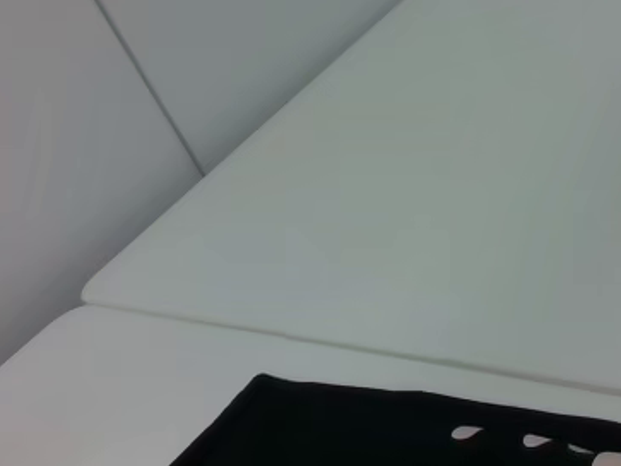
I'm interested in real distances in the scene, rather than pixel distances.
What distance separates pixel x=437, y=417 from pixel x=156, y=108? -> 19.9 inches
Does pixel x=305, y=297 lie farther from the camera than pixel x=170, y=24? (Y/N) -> N
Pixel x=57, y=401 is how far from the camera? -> 28.0 inches
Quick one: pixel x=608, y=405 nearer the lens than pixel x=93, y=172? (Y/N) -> Y
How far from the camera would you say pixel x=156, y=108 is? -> 36.2 inches
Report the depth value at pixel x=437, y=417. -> 19.6 inches
